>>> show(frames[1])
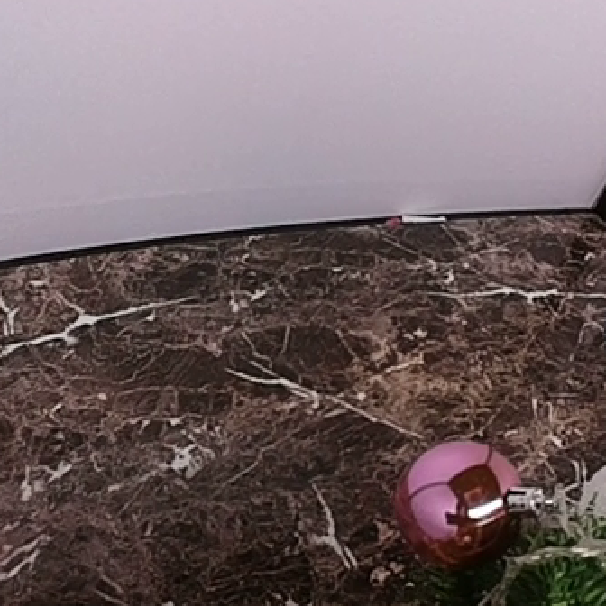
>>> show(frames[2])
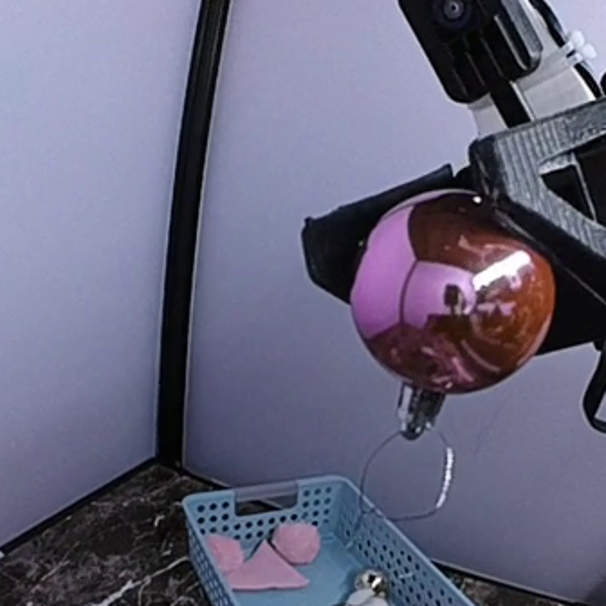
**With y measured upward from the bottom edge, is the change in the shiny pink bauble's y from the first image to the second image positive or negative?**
Positive

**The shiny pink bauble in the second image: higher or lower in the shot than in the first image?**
Higher

